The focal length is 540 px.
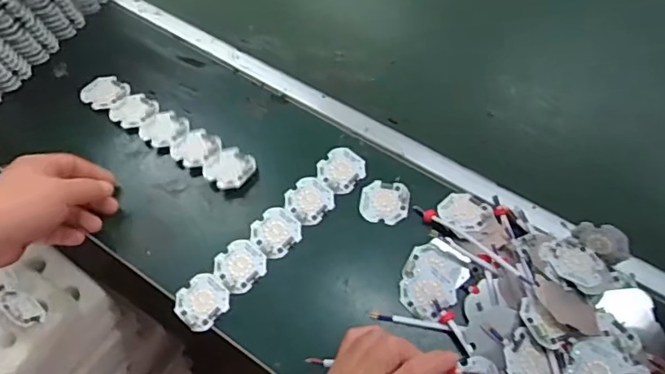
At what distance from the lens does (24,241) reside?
0.44m

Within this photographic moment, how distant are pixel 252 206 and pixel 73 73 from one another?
0.959ft

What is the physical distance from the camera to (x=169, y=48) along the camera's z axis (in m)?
0.66

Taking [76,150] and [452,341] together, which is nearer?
[452,341]

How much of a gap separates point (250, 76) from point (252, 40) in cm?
7.3

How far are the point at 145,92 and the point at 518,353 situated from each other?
0.48 metres

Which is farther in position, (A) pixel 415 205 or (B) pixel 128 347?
(B) pixel 128 347

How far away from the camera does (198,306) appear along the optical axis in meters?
0.50

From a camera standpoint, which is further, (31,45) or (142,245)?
(31,45)

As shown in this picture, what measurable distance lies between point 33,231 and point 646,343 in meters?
0.53

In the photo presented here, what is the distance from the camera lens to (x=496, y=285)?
1.582ft

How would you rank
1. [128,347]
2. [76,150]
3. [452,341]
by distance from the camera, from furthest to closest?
[128,347]
[76,150]
[452,341]

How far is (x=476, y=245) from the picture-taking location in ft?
1.63

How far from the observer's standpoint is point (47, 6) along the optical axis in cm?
63.2

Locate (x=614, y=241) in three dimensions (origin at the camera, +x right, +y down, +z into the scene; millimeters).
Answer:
(253, 49, 484)

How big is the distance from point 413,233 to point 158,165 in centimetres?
28.0

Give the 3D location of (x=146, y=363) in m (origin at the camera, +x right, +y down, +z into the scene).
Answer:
(-0.266, 0.253, 0.766)

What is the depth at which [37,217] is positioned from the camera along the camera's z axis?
448mm

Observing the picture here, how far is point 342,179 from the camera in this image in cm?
55.8

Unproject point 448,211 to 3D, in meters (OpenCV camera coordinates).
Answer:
(0.114, 0.024, 0.529)

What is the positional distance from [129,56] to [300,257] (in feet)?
1.13

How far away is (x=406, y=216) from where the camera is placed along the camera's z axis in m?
0.54

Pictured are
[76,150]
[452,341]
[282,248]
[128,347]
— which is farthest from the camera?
[128,347]
